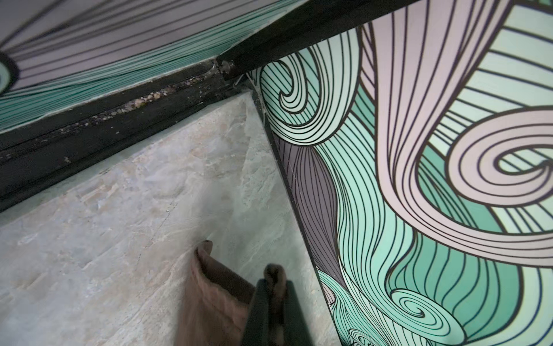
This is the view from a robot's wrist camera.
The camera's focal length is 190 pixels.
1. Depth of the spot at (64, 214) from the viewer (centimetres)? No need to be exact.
15
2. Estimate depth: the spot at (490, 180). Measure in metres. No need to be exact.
0.17
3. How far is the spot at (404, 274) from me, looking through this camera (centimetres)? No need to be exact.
31
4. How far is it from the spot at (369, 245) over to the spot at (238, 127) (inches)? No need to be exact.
11
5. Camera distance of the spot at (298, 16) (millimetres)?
172
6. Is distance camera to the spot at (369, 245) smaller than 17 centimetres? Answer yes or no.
No
